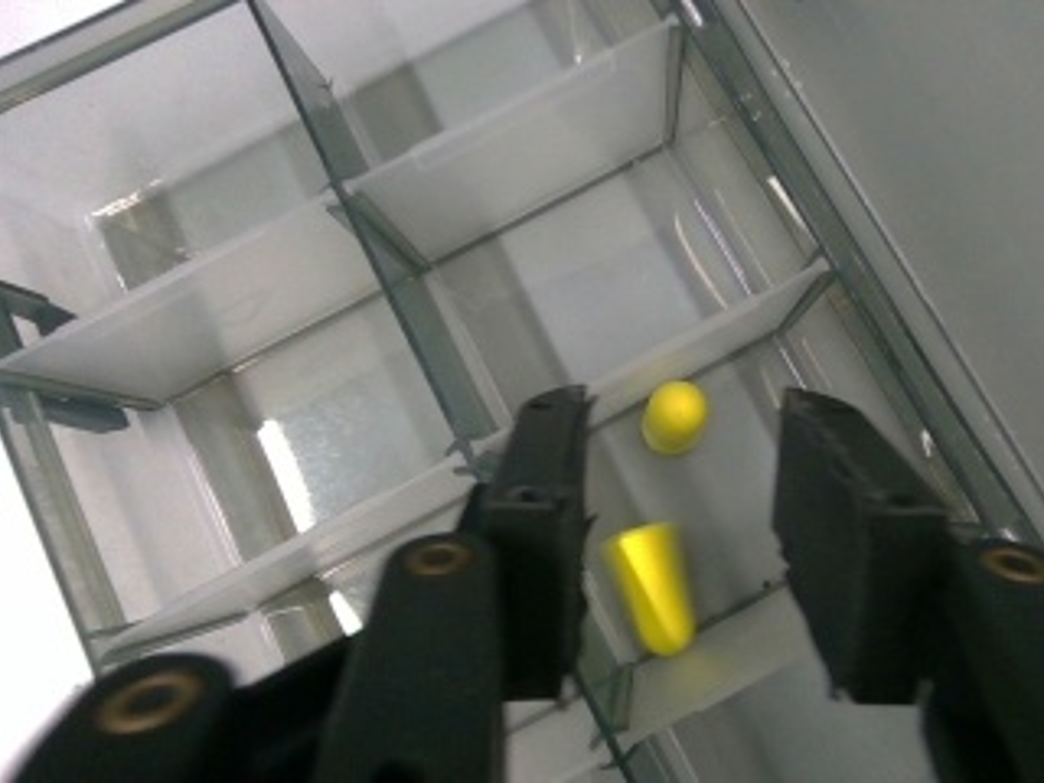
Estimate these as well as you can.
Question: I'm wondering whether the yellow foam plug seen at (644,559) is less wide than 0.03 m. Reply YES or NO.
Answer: YES

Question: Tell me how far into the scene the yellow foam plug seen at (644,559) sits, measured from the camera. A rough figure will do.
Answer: I'd say 5 in.

